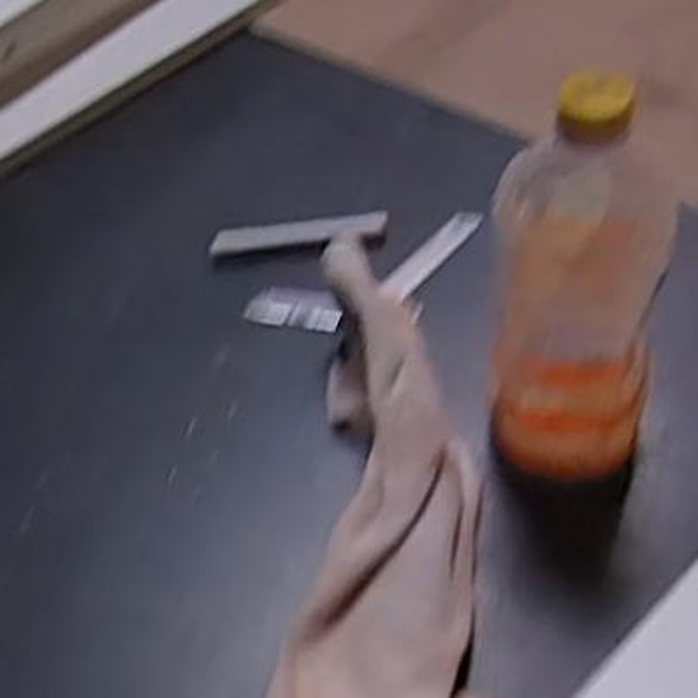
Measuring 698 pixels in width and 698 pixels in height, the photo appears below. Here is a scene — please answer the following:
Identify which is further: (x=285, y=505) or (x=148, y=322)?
(x=148, y=322)

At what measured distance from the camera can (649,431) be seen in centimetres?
57.2

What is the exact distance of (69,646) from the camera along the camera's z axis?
514 mm

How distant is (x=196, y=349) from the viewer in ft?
2.11

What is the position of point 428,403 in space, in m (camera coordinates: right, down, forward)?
(0.041, 0.028, 0.559)

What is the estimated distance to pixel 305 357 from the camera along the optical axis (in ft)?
2.03

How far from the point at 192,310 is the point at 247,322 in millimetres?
41

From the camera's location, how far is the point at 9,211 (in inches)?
27.81

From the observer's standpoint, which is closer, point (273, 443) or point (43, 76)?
point (273, 443)

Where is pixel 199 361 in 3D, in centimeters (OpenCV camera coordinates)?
(-9.0, 0.6, 63.7)

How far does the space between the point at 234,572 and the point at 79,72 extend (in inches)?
19.18

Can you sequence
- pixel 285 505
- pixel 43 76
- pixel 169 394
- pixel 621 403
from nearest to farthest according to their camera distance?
pixel 621 403 → pixel 285 505 → pixel 169 394 → pixel 43 76

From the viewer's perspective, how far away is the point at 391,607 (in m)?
0.48

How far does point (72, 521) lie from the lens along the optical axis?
1.873 feet

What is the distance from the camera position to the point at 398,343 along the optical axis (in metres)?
0.57

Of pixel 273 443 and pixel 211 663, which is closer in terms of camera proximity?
pixel 211 663

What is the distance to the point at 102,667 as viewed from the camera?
0.51 metres

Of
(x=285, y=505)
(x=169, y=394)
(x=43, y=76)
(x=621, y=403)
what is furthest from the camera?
(x=43, y=76)

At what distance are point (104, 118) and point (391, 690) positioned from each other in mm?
487

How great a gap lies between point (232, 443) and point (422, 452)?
0.393ft

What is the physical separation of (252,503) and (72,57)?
456 mm

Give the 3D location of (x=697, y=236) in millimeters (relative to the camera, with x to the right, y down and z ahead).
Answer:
(209, -69, 639)

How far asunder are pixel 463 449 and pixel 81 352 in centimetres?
24.7
